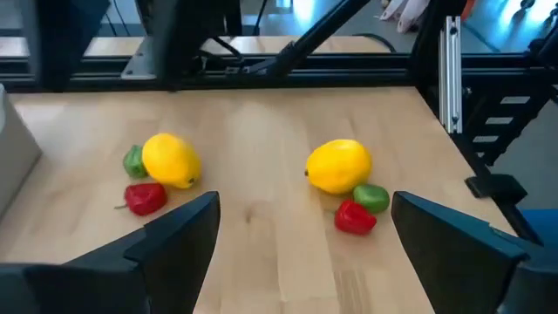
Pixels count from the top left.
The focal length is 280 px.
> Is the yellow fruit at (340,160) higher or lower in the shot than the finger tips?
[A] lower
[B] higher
B
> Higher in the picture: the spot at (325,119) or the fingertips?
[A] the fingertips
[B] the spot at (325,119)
B
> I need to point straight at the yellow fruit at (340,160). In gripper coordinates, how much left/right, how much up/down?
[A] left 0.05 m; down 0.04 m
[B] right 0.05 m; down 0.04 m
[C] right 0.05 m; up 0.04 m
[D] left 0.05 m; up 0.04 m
B
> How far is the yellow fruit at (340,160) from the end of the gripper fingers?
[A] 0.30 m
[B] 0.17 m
B
